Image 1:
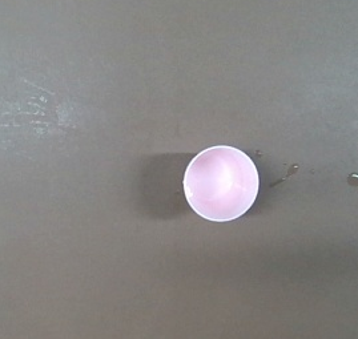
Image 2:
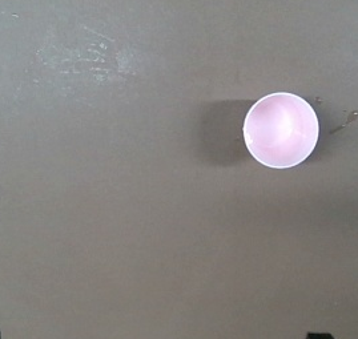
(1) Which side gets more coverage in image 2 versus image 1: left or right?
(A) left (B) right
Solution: A
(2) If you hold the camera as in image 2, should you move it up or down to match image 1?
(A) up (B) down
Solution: A
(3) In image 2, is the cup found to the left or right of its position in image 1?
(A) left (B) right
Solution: B
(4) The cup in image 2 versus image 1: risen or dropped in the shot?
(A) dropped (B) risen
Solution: B
